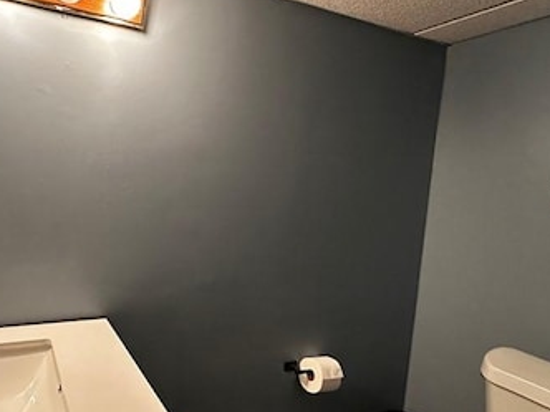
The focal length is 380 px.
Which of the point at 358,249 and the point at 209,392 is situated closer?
the point at 209,392

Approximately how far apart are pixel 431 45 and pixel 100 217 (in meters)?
1.80

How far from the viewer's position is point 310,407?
6.01 feet

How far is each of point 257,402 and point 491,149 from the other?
1.53 meters

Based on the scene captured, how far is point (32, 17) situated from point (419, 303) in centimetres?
215

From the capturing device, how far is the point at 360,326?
1.99 metres

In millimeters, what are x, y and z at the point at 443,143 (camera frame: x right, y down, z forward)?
(778, -305, 2167)

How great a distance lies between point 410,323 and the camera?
86.5 inches

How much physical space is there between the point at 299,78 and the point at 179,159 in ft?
2.09

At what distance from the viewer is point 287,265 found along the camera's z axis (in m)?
1.72

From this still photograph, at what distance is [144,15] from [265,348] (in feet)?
4.58

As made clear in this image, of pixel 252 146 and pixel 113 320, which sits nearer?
pixel 113 320

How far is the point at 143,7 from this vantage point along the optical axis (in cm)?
126

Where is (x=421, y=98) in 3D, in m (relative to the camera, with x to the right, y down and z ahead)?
(0.66, -0.52, 2.11)

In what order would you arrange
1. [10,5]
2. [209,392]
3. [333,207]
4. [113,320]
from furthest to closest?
[333,207]
[209,392]
[113,320]
[10,5]

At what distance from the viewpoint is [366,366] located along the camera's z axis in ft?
6.68

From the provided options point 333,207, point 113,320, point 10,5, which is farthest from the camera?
point 333,207

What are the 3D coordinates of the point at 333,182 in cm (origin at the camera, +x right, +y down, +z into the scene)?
(23, -10, 184)

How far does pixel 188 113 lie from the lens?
1.41 meters

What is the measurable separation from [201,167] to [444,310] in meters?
1.42

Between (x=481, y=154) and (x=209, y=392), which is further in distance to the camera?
(x=481, y=154)

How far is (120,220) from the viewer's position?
128 centimetres

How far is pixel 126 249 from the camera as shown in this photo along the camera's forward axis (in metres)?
1.30
